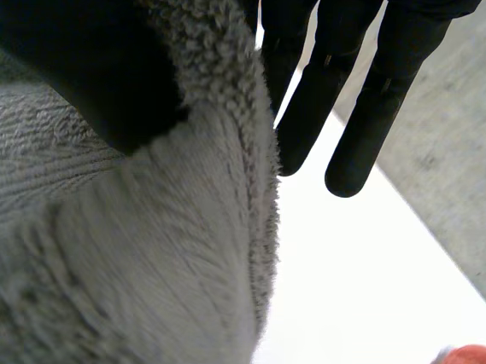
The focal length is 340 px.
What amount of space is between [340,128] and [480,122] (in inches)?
8.45

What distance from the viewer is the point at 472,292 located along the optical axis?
0.52 meters

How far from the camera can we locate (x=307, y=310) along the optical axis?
31.1cm

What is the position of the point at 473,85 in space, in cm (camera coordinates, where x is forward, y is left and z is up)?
(50.3, -34.5, 14.4)

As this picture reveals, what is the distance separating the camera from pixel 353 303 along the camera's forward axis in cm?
35.0

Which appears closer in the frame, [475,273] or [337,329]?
[337,329]

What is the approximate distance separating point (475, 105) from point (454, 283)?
0.27 metres

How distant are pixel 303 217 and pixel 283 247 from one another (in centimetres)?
6.4

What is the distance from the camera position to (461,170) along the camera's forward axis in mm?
529

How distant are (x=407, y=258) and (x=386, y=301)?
116 millimetres

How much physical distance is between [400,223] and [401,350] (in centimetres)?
22.9

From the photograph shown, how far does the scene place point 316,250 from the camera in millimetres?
374

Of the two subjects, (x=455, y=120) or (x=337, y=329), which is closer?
(x=337, y=329)

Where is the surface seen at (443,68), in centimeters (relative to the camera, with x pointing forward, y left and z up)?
(52.6, -31.2, 17.8)

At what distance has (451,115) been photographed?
527 mm

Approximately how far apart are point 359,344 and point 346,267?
0.09 meters

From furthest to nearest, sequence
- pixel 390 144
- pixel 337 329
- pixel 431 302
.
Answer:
pixel 390 144 → pixel 431 302 → pixel 337 329

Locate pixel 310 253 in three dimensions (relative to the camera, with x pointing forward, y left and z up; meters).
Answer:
(0.365, -0.073, -0.077)

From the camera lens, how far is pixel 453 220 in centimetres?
54.7

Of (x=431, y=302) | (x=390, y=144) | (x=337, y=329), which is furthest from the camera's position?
(x=390, y=144)

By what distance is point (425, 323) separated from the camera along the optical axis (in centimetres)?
39.6

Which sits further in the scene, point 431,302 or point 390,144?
point 390,144

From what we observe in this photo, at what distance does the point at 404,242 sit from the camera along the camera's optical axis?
49.5cm
